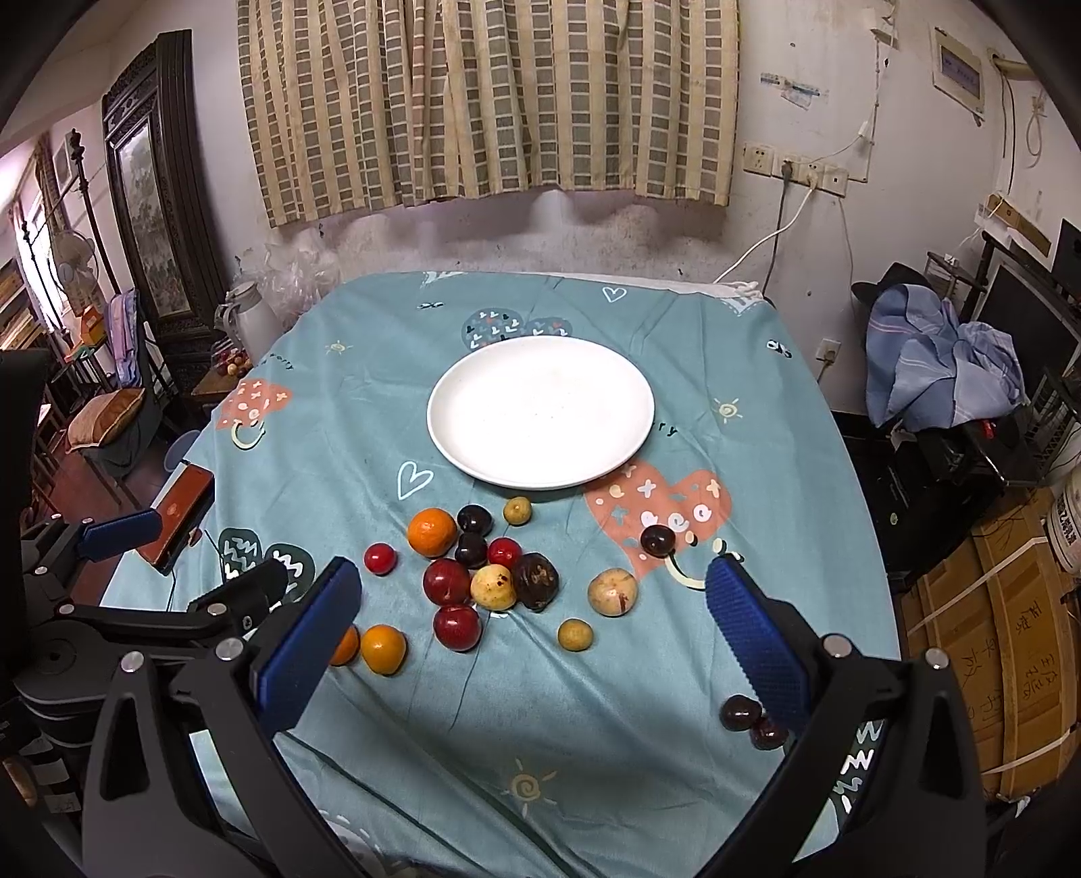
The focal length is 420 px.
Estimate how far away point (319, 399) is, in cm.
54.1
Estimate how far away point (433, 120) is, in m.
0.80
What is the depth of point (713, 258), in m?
1.09
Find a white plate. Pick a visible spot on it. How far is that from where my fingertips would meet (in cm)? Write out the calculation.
Where the fingertips would meet: at (538, 556), depth ≈ 12.9 cm
White plate: at (540, 411), depth ≈ 49.6 cm
Ahead = object depth - fingertip depth = 49.6 - 12.9 = 36.7 cm
Right of the fingertips ≈ 0.6 cm
Down from the fingertips ≈ -7.2 cm
Distance = √(ahead² + right² + down²) = √(36.7² + 0.6² + (-7.2)²) = 37.4 cm
